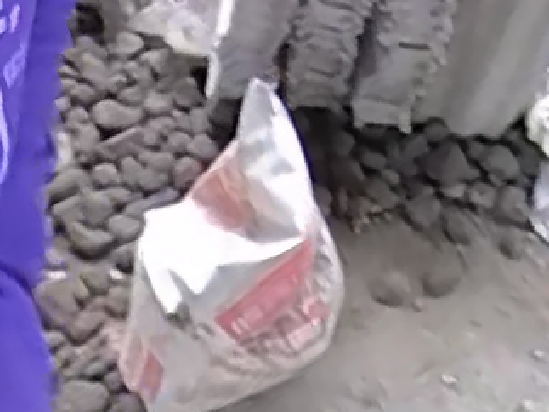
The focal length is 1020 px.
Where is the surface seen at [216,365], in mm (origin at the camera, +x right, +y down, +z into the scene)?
(-79, 215, 1390)

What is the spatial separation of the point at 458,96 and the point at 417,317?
0.41 meters

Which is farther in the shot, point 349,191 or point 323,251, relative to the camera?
point 349,191

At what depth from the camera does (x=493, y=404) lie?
1.57m

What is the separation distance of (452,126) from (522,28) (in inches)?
8.77

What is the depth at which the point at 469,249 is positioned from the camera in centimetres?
173.3

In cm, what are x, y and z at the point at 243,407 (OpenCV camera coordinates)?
(-4.5, 29.1, 148.8)

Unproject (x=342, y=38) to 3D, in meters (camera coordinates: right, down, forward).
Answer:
(0.105, -0.259, 1.579)

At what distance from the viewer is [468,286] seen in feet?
5.58

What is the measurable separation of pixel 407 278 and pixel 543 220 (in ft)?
0.94

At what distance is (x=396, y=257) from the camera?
5.607 feet

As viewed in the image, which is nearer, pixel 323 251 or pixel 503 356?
pixel 323 251

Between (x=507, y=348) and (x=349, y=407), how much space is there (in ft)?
0.96

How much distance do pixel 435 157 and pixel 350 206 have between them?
201mm

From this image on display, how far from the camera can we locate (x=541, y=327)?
65.56 inches

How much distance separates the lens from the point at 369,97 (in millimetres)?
1667

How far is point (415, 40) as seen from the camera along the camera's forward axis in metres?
1.58

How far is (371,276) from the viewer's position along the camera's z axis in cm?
168.0

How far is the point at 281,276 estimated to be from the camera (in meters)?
1.29

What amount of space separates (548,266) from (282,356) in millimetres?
583
